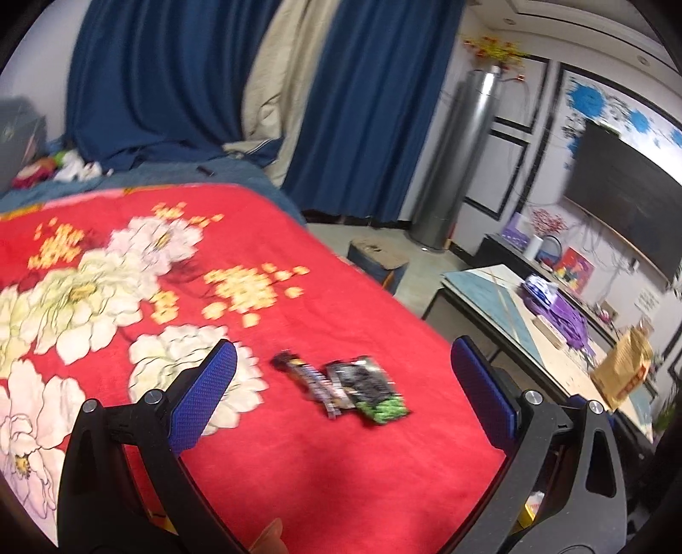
| distance from the purple bag at (562, 313) to the black-and-green packet at (371, 389) | 1.095 meters |
| viewer distance to the dark candy-bar wrapper at (309, 375) | 0.201 meters |
| the dark candy-bar wrapper at (309, 375) distance from the red flowered blanket at (382, 468) | 0.097 meters |
| nearer to lens (the purple bag at (562, 313) / the red flowered blanket at (382, 468)) | the red flowered blanket |
| the black-and-green packet at (371, 389) observed depth | 0.198 meters |
| depth at the spot at pixel (407, 175) | 2.120 meters |
| depth to the spot at pixel (310, 103) | 1.475 meters |
